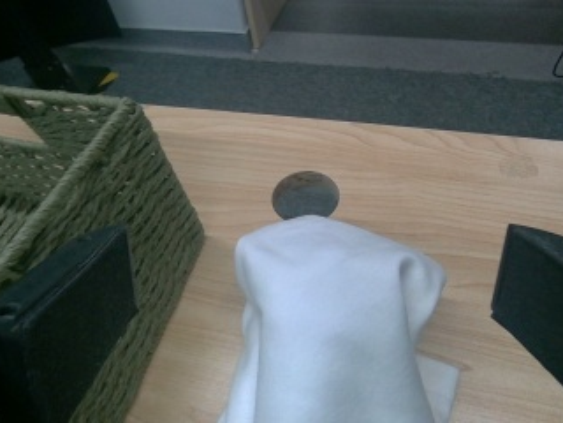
From this vantage point, how far off is the cloth at (336, 326)? Tell me briefly.

Looking through the camera, the cloth at (336, 326) is about 5.9 inches away.

From this vantage point, how far off is the small dark round disc at (305, 192)? Tell me briefly.

Looking through the camera, the small dark round disc at (305, 192) is about 11.5 inches away.

From this vantage point, how far off is the point at (475, 62)? Tell me briefly.

Looking through the camera, the point at (475, 62) is about 50.4 inches away.

From this vantage point, how far off is the point at (324, 64)? Tell me briefly.

Looking through the camera, the point at (324, 64) is about 54.4 inches away.

From this vantage point, how far off is the point at (451, 230)? Tell me briefly.

Looking through the camera, the point at (451, 230) is about 10.0 inches away.

